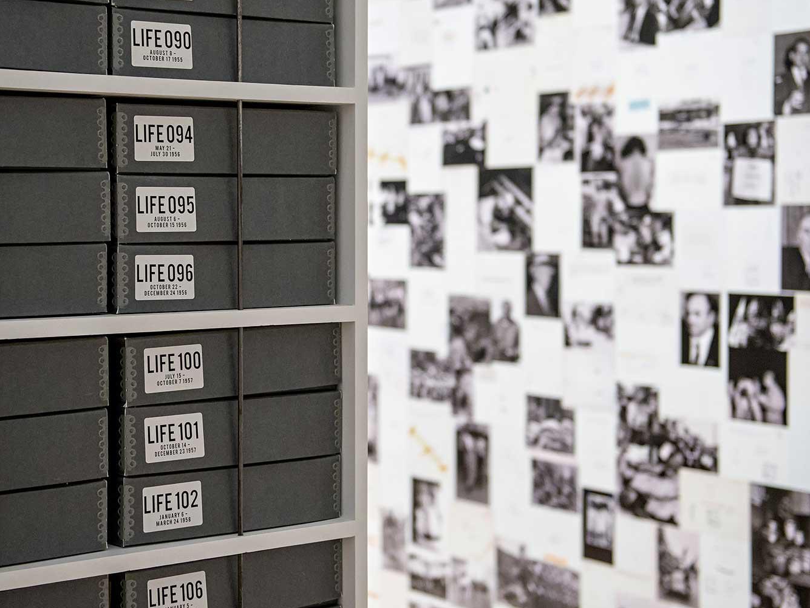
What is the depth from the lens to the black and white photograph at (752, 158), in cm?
236.7
